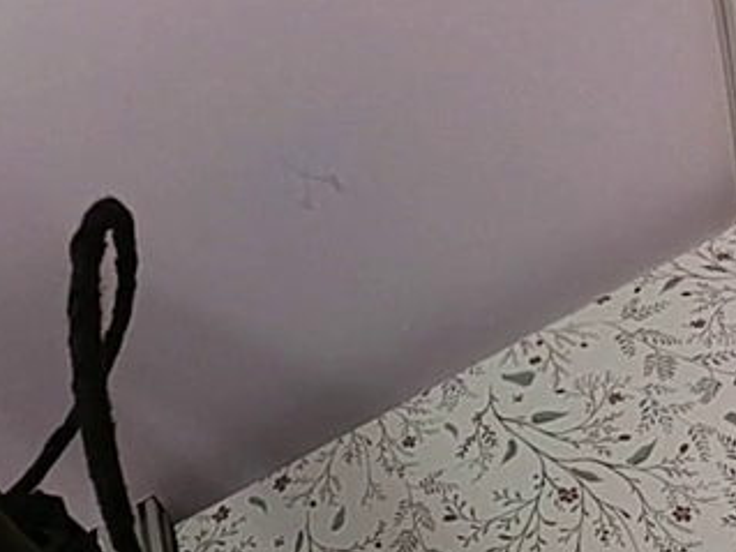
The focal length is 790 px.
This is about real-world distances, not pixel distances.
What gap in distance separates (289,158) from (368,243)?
0.110 meters

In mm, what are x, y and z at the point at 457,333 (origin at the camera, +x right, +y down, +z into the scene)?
(90, 58, 783)

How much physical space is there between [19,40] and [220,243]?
0.241 m

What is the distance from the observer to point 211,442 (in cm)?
74.1

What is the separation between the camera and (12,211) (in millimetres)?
600

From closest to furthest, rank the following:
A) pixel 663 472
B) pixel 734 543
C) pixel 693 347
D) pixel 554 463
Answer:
1. pixel 734 543
2. pixel 663 472
3. pixel 554 463
4. pixel 693 347

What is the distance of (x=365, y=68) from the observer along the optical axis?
2.128ft

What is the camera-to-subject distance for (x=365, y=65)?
648mm

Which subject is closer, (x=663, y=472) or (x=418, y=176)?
(x=663, y=472)

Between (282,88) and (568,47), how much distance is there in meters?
0.267

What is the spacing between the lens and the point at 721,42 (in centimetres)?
74.1

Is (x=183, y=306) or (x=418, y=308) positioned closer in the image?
(x=183, y=306)

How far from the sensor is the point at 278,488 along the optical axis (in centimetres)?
68.7

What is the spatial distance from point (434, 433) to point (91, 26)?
441 mm

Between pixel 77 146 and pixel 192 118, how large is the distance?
0.096m

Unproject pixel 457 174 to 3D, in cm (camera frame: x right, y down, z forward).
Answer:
(8.1, -9.3, 71.3)

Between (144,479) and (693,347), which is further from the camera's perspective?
(144,479)

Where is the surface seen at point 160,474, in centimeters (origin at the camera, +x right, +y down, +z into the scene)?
(-20.6, 18.9, 73.6)

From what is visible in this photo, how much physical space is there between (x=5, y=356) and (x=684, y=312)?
611 mm

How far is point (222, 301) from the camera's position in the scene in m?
0.690

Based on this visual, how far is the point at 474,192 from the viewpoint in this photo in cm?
72.6

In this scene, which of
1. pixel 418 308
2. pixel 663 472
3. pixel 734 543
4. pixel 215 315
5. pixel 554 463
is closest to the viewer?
pixel 734 543

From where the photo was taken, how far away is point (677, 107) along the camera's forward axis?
75.8cm
